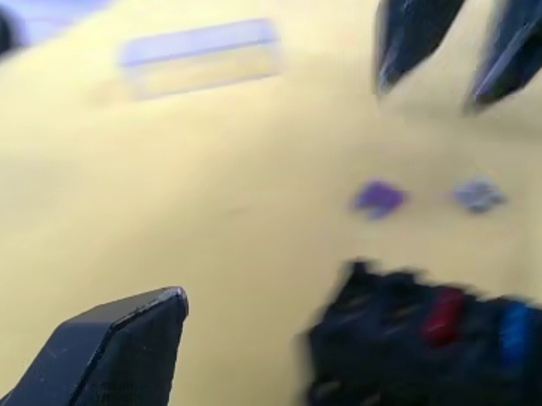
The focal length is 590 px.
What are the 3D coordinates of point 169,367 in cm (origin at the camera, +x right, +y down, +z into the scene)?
(-1.6, 2.6, 9.4)

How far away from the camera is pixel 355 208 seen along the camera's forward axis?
0.864 ft

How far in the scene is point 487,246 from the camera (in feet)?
0.755

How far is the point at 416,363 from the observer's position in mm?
158

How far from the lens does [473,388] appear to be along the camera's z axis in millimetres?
147

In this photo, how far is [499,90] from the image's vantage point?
5.37 inches

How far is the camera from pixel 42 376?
2.69 inches

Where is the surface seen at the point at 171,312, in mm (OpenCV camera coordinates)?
(-16, 18, 97)

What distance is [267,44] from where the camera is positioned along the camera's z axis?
0.405 meters

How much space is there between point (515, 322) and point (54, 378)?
12.8 centimetres

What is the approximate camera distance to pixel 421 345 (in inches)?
6.36

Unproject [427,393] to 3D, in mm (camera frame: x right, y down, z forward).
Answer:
(44, 53, 158)

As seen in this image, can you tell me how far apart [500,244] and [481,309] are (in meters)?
0.072

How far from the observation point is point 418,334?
16.5cm
